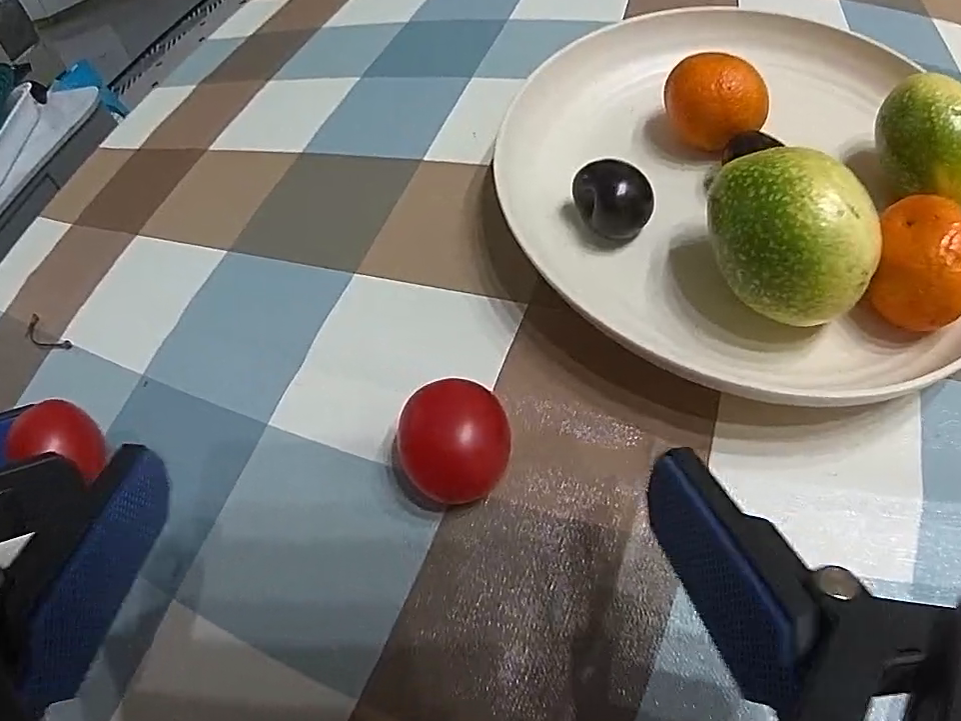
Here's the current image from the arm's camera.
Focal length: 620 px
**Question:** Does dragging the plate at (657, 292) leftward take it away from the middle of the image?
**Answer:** no

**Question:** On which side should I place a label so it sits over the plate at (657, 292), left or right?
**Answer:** right

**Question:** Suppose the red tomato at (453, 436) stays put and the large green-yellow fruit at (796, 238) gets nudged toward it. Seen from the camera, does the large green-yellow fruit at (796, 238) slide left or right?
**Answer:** left

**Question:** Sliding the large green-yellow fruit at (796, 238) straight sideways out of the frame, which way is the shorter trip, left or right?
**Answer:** right

